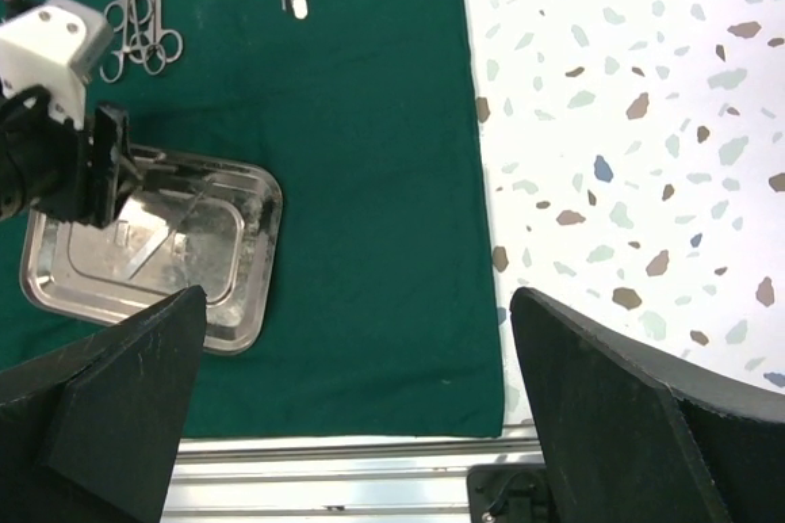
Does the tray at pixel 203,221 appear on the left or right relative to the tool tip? left
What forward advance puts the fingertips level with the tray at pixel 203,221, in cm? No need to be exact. 23 centimetres or so.
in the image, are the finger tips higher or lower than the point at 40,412 In the image, the finger tips appear higher than the point at 40,412.
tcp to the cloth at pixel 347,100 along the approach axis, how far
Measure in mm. 289 millimetres or so.
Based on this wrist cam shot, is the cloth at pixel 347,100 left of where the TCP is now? yes
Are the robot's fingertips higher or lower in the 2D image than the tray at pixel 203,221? In the 2D image, the robot's fingertips appear lower than the tray at pixel 203,221.
